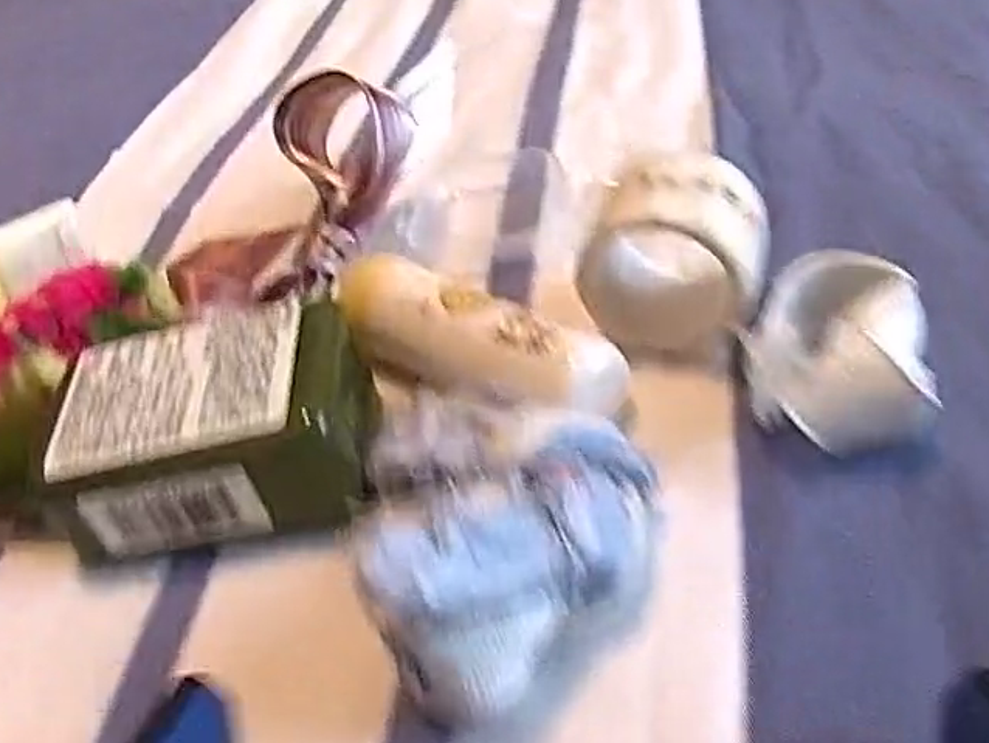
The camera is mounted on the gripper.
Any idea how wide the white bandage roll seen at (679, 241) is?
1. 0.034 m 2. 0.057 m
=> 1
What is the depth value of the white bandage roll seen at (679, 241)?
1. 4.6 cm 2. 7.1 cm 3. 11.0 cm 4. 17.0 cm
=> 4
